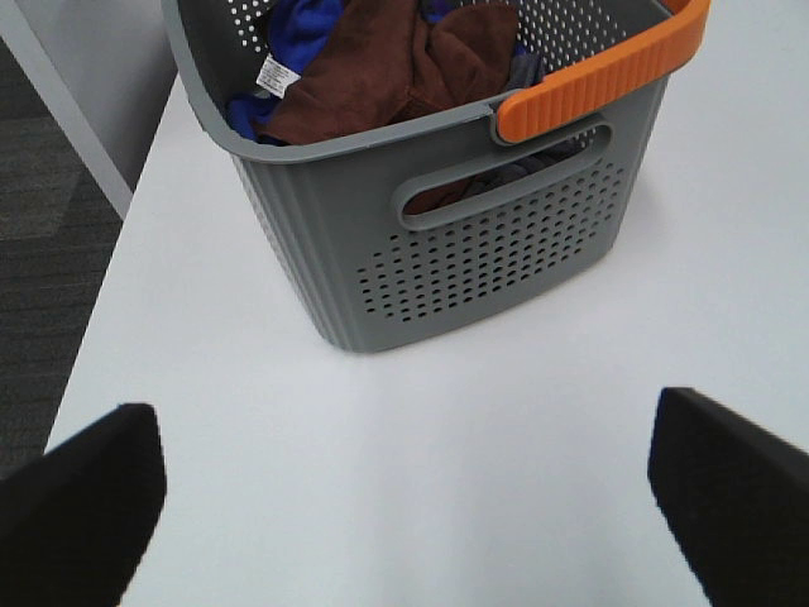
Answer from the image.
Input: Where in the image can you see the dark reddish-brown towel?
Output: (x=392, y=62)
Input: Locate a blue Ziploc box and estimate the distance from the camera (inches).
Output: No blue Ziploc box in view, so I can't say.
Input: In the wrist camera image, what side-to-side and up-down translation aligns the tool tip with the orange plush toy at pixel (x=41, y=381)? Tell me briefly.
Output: I can't spot any orange plush toy.
